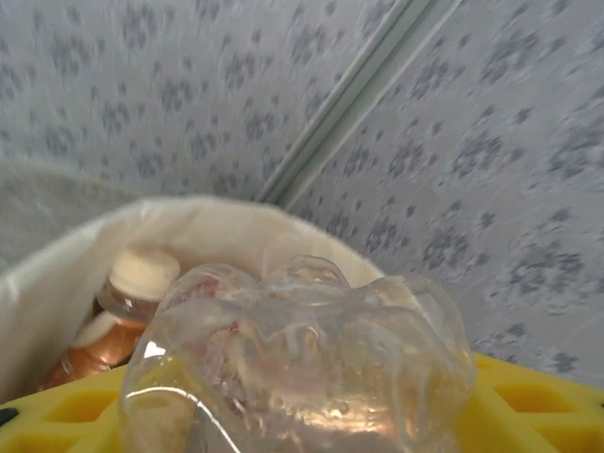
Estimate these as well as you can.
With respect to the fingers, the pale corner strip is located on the right.
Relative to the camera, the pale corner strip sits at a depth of 0.458 metres.
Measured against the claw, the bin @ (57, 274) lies left.
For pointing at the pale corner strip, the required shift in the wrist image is up.
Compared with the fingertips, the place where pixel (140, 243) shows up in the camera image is higher.
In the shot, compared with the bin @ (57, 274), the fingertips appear lower.
